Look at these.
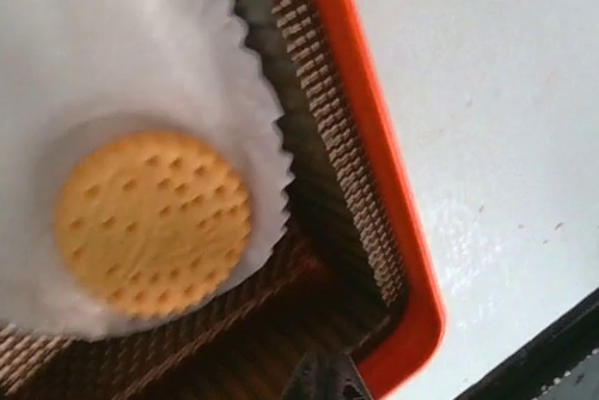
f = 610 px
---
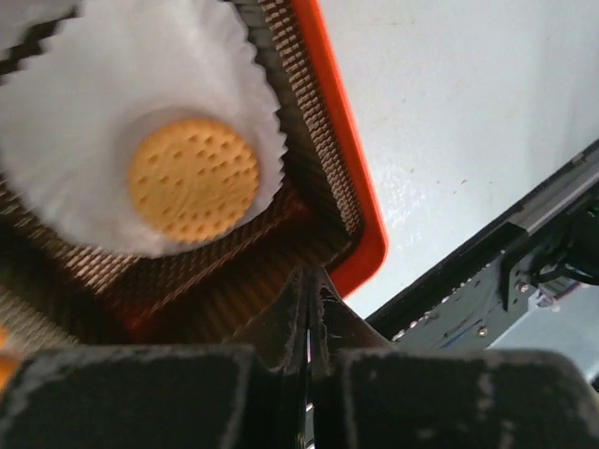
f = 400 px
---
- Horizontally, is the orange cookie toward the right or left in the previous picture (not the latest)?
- left
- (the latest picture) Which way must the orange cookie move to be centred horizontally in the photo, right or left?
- right
